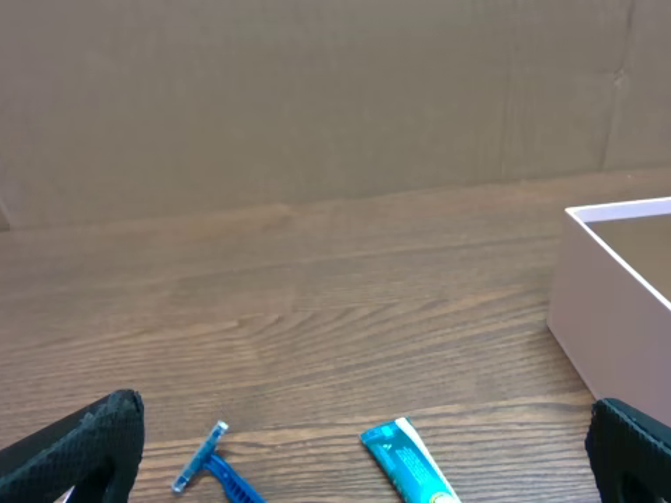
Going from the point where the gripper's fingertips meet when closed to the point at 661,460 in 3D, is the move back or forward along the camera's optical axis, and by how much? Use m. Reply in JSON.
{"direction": "back", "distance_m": 0.026}

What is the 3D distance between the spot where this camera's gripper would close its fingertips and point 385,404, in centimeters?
22.2

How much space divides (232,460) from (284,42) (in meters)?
0.436

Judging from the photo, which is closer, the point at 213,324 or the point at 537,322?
the point at 537,322

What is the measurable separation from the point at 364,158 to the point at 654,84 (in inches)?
15.15

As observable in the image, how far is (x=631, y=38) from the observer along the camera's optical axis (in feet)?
1.709

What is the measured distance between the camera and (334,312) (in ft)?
1.311

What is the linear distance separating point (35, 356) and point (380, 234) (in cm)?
34.2

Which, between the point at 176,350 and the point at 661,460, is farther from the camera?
the point at 176,350

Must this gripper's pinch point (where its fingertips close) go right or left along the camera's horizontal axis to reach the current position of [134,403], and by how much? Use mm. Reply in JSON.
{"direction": "left", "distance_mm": 47}

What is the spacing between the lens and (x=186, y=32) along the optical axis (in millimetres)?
515

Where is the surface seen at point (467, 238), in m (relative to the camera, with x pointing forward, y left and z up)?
(0.486, -0.144, 0.014)

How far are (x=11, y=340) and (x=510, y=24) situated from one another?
60.6cm

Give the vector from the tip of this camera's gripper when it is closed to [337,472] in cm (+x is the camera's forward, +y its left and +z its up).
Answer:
(17.0, 0.5, -9.6)

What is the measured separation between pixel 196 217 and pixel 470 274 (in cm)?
37.0

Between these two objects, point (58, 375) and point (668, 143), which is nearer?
point (58, 375)

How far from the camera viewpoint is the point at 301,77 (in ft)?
1.771

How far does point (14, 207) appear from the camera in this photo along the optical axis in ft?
2.028

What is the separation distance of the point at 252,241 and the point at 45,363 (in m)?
0.231

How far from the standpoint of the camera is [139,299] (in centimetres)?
45.3

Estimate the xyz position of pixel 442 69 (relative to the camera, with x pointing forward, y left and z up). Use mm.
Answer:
(537, -129, 219)

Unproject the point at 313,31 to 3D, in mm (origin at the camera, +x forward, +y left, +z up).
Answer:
(515, 24, 249)

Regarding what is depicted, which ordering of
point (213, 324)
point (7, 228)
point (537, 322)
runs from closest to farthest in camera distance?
point (537, 322), point (213, 324), point (7, 228)

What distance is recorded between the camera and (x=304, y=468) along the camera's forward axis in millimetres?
271

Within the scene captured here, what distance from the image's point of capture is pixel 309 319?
396 mm

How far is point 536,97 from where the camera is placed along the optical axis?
0.554m

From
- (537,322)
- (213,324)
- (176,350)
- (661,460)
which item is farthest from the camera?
(213,324)
